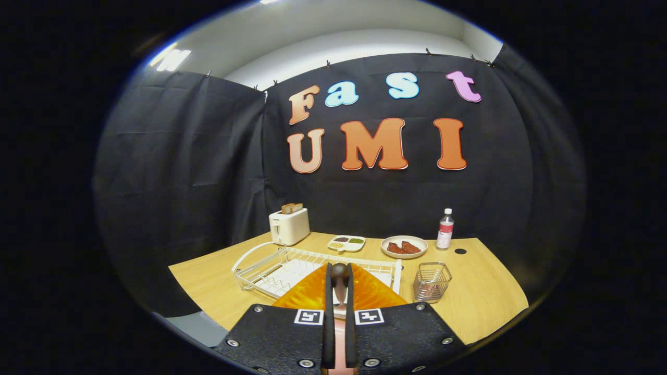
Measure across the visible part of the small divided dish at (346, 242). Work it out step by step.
Physical span ≈ 15.3 cm
Edge pixels: (327, 243), (364, 243)
Apparent span = 364 − 327 = 37 px
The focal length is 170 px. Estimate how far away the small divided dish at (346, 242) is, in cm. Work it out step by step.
Distance from the camera = focal length × physical span / apparent span = 170 × 15.3 / 37 = 70.3 cm
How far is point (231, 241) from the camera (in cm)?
96.3
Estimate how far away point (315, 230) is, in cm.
99.4
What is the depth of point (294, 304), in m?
0.075
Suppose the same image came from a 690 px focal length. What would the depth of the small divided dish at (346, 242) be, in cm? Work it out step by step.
Distance from the camera = focal length × physical span / apparent span = 690 × 15.3 / 37 = 285.3 cm
